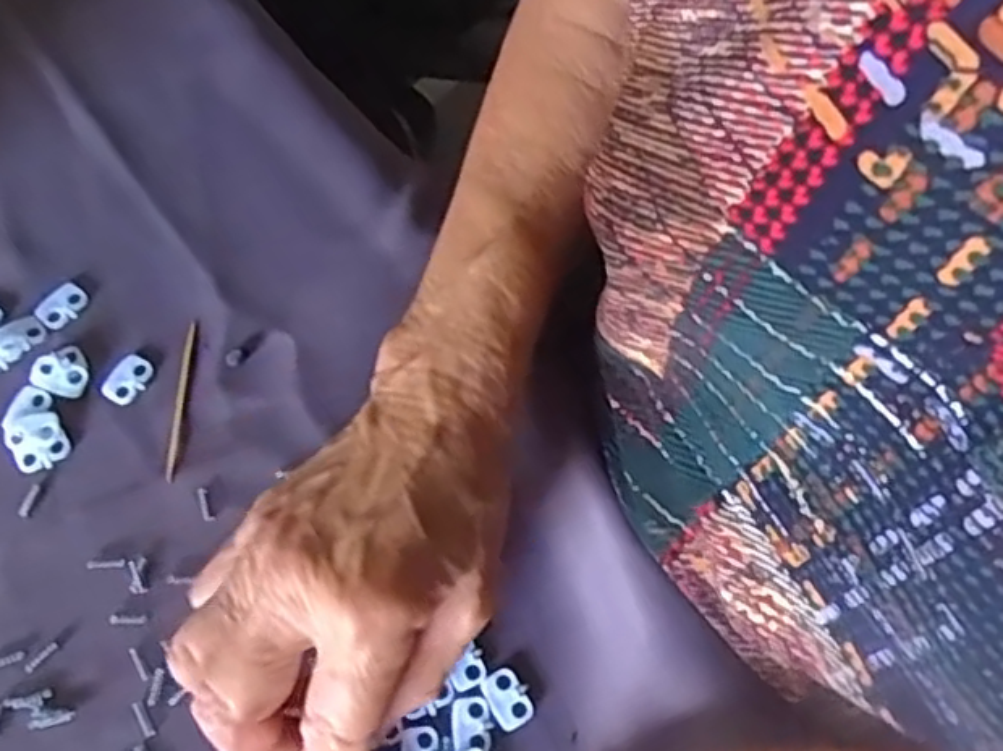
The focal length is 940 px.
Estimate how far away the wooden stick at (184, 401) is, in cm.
34.4
